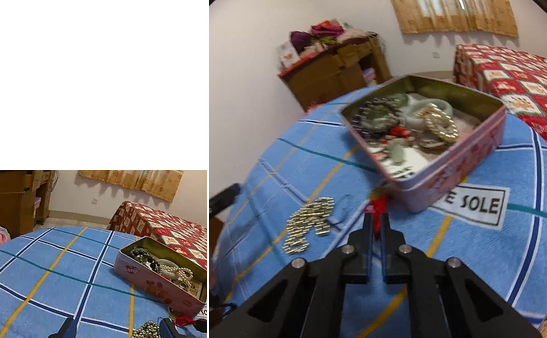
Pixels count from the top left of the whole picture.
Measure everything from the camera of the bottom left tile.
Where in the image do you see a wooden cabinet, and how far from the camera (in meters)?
[4, 195], 0.871 meters

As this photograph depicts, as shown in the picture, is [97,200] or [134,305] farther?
[97,200]

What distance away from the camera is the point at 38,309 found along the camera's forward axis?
0.181 meters

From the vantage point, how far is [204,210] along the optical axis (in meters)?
2.237

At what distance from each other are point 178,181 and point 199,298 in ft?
7.688

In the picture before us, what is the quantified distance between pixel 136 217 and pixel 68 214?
146.1cm

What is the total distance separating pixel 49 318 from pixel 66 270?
107mm

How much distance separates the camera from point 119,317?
0.204 metres

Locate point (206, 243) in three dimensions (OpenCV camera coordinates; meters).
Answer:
(0.742, -0.109, 0.895)

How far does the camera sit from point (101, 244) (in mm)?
383

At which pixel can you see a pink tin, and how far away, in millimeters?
(140, 274), 269 millimeters

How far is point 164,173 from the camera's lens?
190.6 cm

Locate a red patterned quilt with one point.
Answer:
[200,241]

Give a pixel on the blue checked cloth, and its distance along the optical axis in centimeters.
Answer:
(31, 289), 20.8 centimeters

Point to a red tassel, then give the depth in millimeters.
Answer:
(183, 320), 216 millimeters

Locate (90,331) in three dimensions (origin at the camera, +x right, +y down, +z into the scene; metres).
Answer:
(-0.018, 0.100, 0.173)

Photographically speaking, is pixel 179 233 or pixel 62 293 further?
pixel 179 233

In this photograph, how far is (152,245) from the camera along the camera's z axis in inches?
15.40

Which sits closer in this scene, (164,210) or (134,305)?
(134,305)

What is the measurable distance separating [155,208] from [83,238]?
7.274ft

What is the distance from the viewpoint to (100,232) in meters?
0.443

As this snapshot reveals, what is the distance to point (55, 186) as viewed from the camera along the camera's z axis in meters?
1.944
